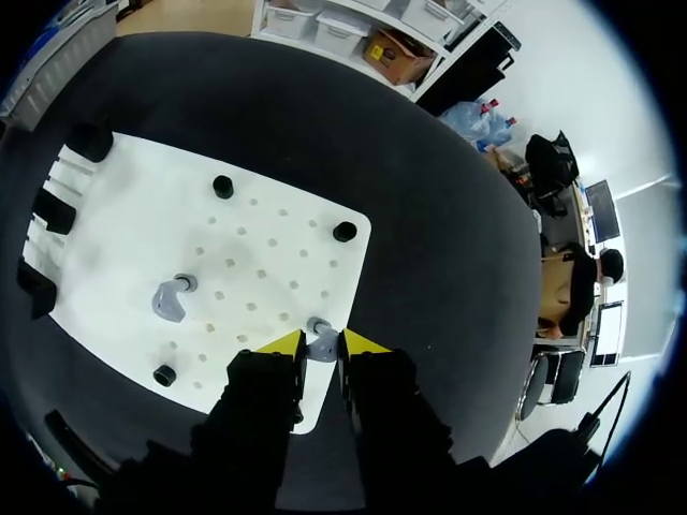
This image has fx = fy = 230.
Input: From where this photo was taken, how far away is the spot at column 380, row 130? Report lengths in cm. Number only.
Output: 18.6
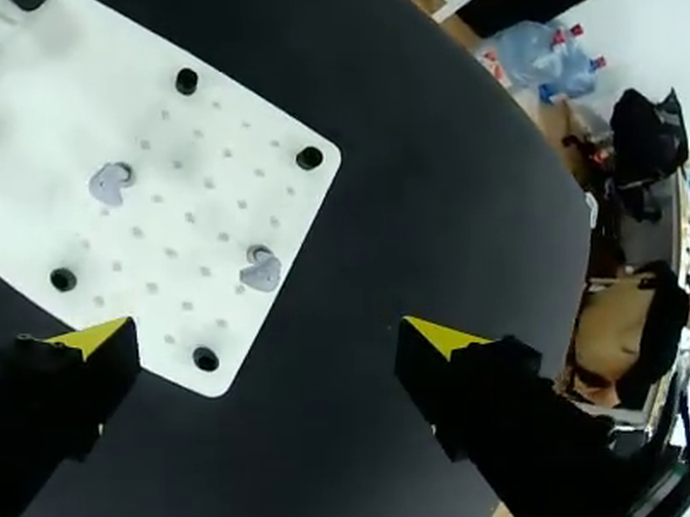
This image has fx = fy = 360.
Input: From where this photo was taken, how far away is the white board located at column 12, row 122? Report lengths in cm. Number only.
Output: 11.7
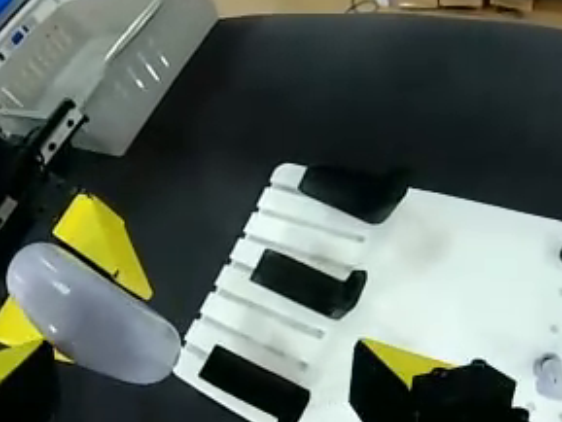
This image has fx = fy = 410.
Input: From where this photo was taken, how far away is the board located at column 494, row 304? Report lengths in cm. Number only.
Output: 18.8
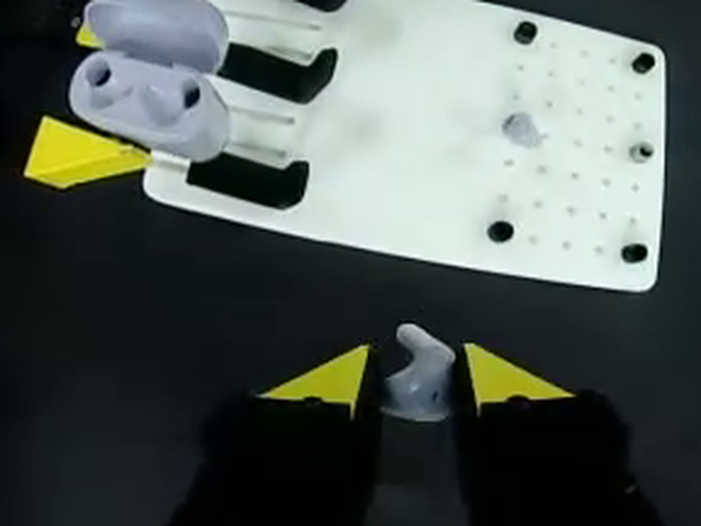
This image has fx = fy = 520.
Input: From where this photo was taken, how far away is the spot at column 349, row 315? Report lengths in cm. Number only.
Output: 27.3
